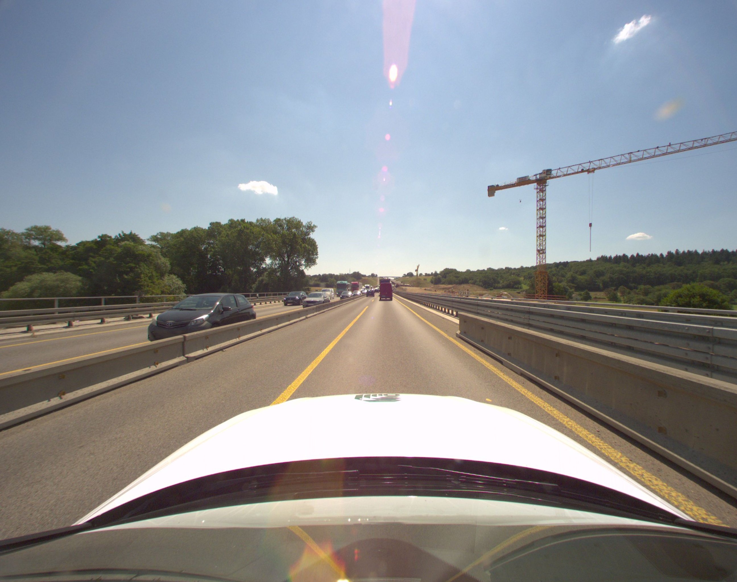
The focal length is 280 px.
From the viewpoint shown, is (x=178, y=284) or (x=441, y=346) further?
(x=178, y=284)

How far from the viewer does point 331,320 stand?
14764 mm

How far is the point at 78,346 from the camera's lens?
805cm

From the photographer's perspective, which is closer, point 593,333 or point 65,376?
point 65,376

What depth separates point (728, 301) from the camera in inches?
1405

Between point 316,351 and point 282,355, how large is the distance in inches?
32.6

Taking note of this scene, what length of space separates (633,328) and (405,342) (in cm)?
504

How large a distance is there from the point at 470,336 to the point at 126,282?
235ft

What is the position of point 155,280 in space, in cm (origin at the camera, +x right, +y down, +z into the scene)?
(-4540, -176, 5738)

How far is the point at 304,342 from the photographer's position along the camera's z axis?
8236 mm

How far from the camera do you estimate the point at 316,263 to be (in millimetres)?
77582

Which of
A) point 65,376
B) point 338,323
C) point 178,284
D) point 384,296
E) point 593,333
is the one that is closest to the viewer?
point 65,376

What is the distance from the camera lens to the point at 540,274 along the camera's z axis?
77623 mm

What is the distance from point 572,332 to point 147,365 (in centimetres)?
833

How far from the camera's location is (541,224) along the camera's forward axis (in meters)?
77.0

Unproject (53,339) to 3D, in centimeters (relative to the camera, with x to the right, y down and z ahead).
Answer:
(-1073, 166, 923)

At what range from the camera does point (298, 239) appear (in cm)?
7459

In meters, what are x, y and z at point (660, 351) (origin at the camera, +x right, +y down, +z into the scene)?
(4.01, 0.86, 3.86)

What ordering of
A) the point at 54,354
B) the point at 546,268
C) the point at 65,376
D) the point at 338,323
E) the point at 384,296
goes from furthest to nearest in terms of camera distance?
the point at 546,268 → the point at 384,296 → the point at 338,323 → the point at 54,354 → the point at 65,376

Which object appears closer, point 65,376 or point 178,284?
point 65,376

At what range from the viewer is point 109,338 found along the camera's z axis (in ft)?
30.5

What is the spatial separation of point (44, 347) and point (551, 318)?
540 inches

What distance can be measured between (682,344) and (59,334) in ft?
57.3
